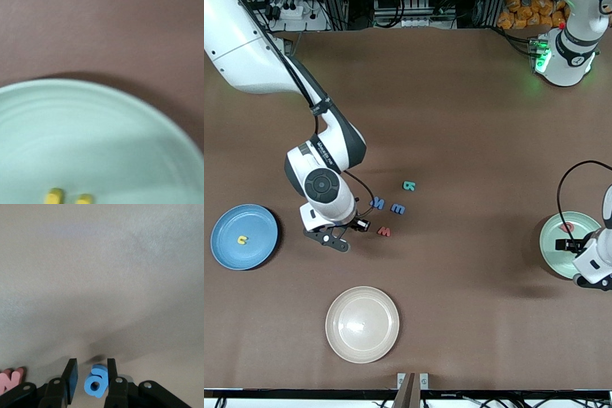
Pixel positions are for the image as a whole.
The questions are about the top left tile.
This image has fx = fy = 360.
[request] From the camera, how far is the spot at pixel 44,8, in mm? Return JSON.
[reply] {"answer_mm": 220}
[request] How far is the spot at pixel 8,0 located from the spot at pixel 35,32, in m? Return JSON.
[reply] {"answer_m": 0.024}
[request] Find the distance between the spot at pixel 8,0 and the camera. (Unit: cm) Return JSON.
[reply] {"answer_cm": 22.1}
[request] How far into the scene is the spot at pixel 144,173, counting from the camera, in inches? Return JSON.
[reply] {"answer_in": 9.1}
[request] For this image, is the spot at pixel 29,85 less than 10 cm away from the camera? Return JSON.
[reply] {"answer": false}
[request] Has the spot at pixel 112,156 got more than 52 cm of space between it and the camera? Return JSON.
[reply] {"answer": false}
